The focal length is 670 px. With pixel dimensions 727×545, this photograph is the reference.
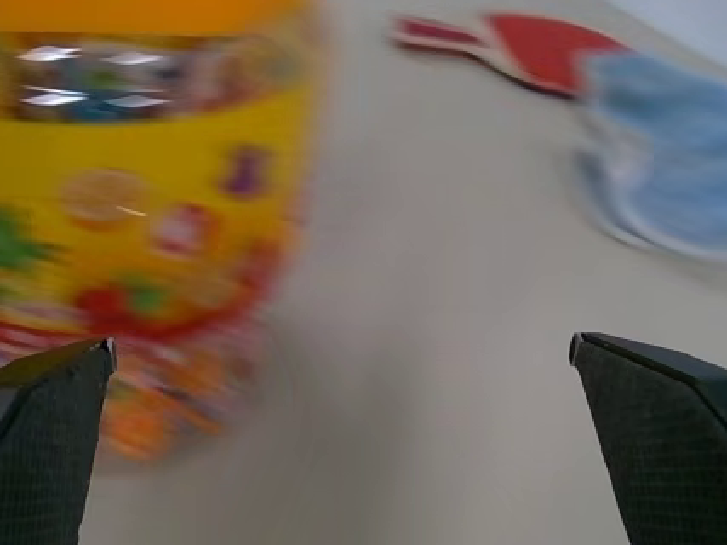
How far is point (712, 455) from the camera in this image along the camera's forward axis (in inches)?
2.82

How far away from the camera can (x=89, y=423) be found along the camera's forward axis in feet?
0.298

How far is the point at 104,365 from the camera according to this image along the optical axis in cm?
9.8

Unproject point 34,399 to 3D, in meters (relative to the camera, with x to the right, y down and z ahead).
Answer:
(-0.036, 0.014, 0.071)

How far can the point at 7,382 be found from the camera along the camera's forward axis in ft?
0.239

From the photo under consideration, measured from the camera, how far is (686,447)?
0.249 ft

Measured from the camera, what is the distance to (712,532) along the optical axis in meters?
0.071

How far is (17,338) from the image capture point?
16.3 cm

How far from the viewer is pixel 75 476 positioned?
0.274ft

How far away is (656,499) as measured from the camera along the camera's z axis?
81 millimetres

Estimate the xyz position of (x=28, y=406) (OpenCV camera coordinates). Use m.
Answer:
(-0.036, 0.014, 0.069)
